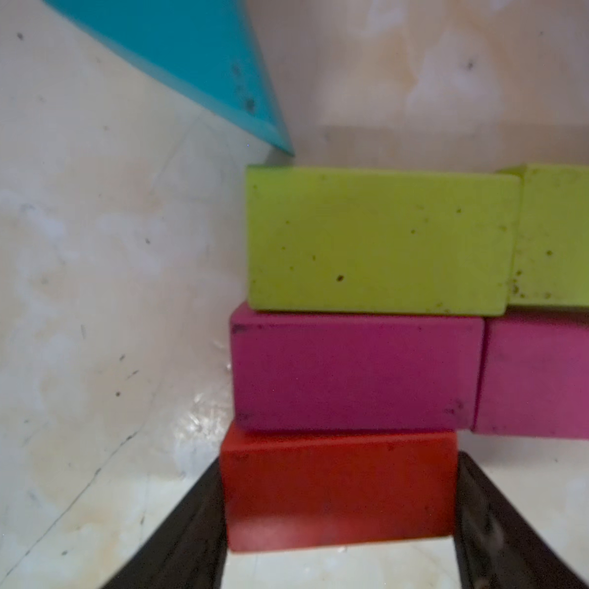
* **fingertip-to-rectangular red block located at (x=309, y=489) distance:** 0.5 inches
